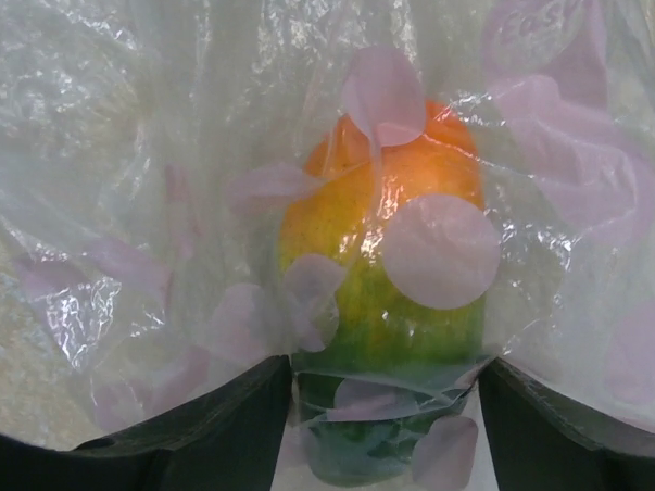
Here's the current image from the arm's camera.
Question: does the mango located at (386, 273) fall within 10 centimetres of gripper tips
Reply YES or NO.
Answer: YES

